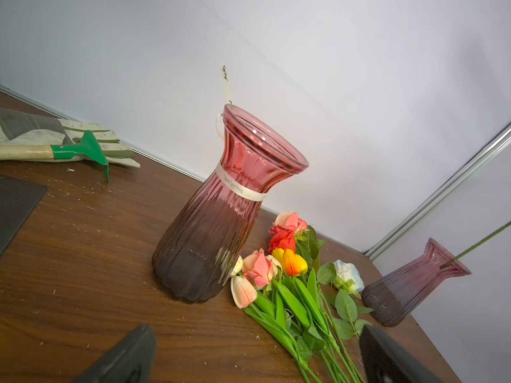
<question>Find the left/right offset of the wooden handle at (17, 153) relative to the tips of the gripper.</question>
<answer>Maybe 12.1 in to the left.</answer>
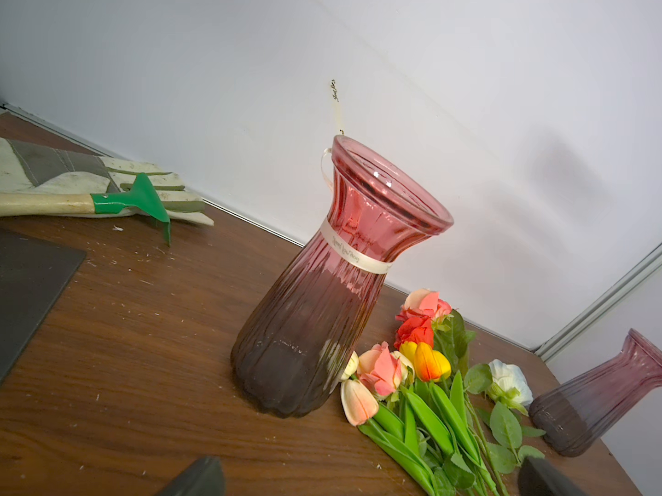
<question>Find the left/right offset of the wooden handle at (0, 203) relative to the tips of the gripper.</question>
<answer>Maybe 12.3 in to the left.</answer>
